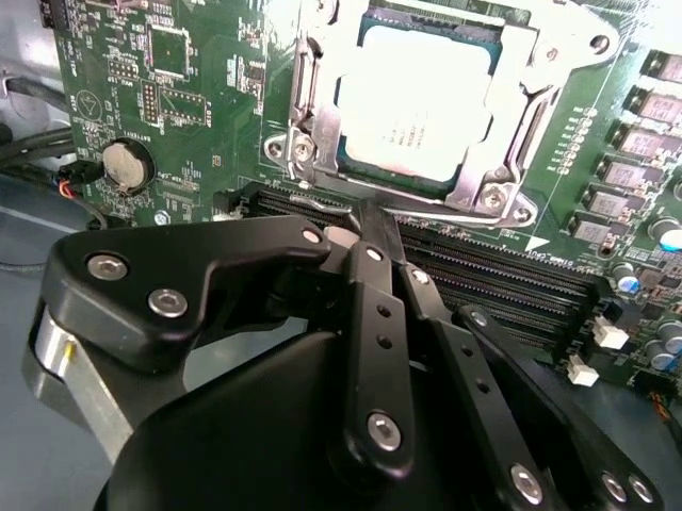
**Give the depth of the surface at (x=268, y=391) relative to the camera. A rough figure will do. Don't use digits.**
Seven centimetres.

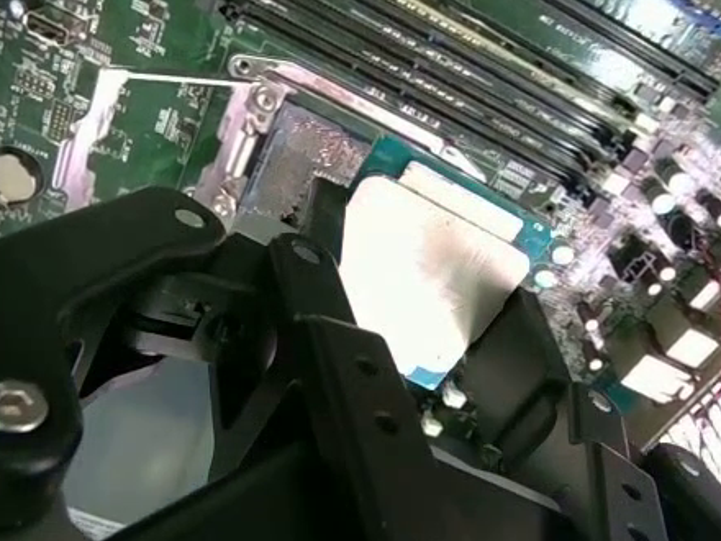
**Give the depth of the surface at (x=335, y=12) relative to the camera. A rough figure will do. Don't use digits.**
Twenty-two centimetres.

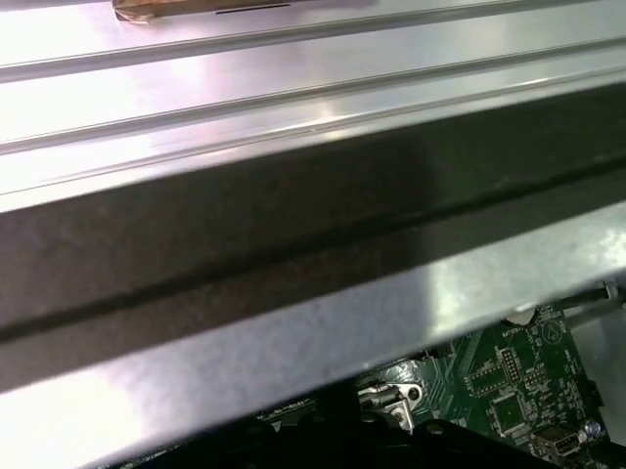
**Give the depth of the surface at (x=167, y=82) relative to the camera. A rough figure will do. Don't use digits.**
Twenty centimetres.

